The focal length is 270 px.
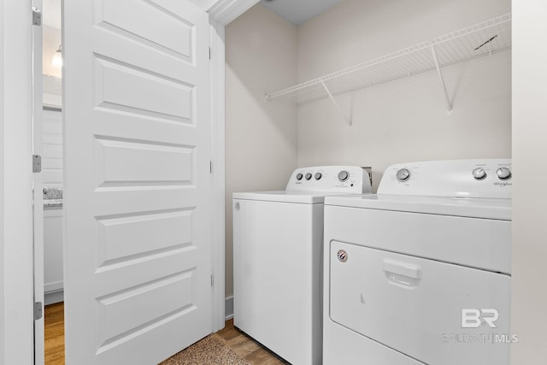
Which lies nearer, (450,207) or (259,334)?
(450,207)

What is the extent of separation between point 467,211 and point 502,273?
201mm

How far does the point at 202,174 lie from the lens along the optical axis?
1675 millimetres

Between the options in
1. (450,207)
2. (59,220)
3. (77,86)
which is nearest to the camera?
(450,207)

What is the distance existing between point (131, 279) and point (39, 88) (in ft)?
3.05

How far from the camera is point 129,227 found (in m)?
1.33

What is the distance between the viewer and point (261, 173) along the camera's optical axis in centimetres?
214

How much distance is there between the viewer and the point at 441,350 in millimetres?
922

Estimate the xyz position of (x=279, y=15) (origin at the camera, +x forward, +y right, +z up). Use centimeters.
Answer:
(228, 5, 141)

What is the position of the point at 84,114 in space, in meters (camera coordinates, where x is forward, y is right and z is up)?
(1.19, -0.84, 0.30)

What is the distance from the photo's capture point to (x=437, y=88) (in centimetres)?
162

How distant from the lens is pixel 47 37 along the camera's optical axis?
225cm

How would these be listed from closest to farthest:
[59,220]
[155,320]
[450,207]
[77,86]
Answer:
[450,207] → [77,86] → [155,320] → [59,220]

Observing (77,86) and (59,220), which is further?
(59,220)

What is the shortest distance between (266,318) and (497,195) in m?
1.31

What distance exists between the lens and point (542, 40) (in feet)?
1.84

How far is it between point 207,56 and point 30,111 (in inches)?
39.1

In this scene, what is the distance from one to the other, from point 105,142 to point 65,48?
0.41 metres

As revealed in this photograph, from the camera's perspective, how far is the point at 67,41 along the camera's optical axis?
3.76ft

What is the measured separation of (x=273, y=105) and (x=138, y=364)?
1.91 m

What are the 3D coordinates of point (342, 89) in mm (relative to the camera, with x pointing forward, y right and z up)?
(2062, 526, 713)

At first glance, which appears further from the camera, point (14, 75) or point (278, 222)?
point (278, 222)

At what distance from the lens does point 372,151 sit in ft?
6.31
